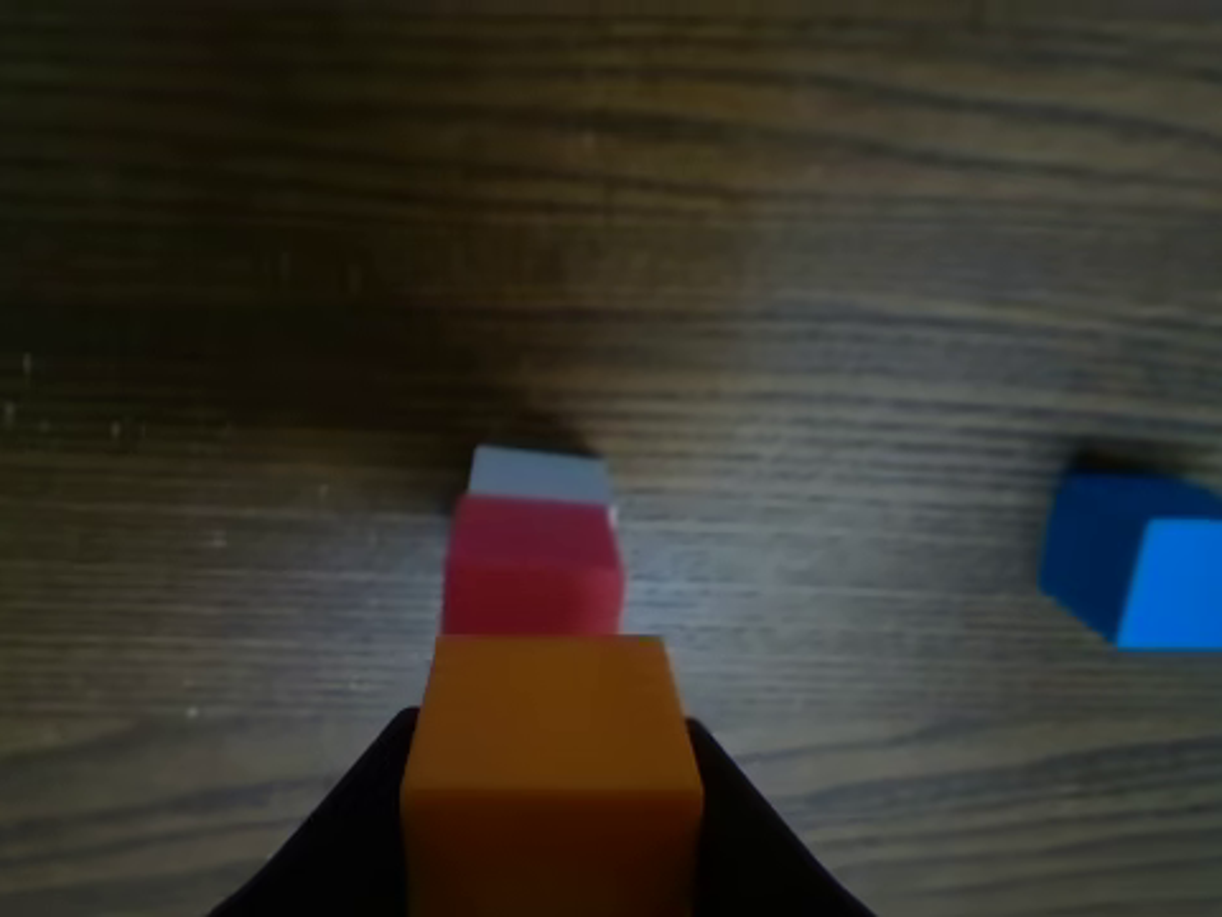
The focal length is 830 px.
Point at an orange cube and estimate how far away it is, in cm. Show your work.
Pixel: (553, 793)
Opposite edges: (406, 776), (696, 776)
Size in pixels = 696 - 406 = 290 px
Actual size: about 2.7 cm
Distance = focal length * actual size / size in pixels = 830 * 2.7 / 290 = 7.7 cm
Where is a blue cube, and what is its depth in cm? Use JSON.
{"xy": [1164, 556], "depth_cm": 14.6}
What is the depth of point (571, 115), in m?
0.15
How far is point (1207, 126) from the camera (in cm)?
14.9
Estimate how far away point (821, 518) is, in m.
0.17
